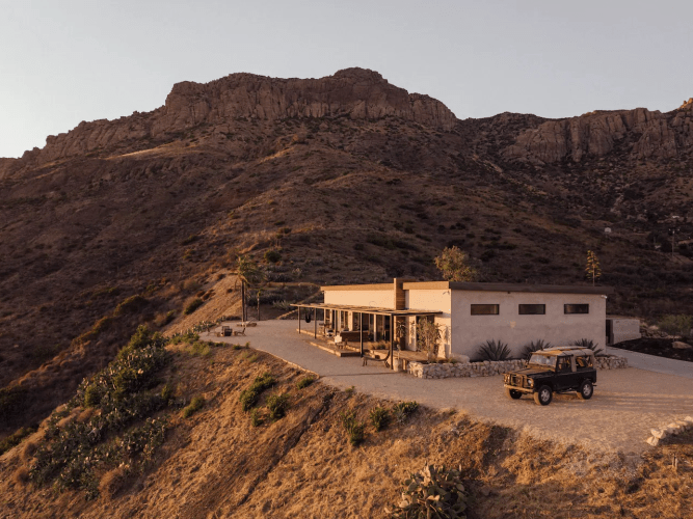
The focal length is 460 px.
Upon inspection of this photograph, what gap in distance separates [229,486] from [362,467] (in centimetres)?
456

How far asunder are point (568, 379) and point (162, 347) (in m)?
23.4

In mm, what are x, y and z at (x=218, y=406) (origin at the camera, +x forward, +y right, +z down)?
(19578, -5491, 6307)

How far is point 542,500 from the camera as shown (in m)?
9.85

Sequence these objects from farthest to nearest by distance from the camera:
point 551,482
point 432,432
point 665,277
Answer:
point 665,277 → point 432,432 → point 551,482

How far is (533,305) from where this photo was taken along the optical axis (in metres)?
23.3

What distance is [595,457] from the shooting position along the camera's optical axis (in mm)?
10765

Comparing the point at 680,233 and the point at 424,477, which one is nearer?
the point at 424,477

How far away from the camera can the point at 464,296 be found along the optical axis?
21702 millimetres

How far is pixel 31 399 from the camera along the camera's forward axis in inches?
1311

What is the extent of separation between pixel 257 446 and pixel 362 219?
56.2 m

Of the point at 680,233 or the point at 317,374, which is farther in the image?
the point at 680,233

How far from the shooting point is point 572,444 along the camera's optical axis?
11.4 metres

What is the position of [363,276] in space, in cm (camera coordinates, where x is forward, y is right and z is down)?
(4784, 169, 179)

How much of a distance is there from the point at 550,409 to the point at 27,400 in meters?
35.4

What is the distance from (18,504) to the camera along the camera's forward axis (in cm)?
1808

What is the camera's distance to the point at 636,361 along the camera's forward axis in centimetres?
2530

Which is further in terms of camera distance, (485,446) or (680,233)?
(680,233)

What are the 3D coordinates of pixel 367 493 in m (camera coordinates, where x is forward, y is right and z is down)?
(11.67, 0.52, 5.94)

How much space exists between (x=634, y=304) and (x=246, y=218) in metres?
50.9

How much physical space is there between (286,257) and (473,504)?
1677 inches

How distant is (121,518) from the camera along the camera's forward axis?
15.0m

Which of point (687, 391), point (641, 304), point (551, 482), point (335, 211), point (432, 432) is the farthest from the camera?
point (335, 211)
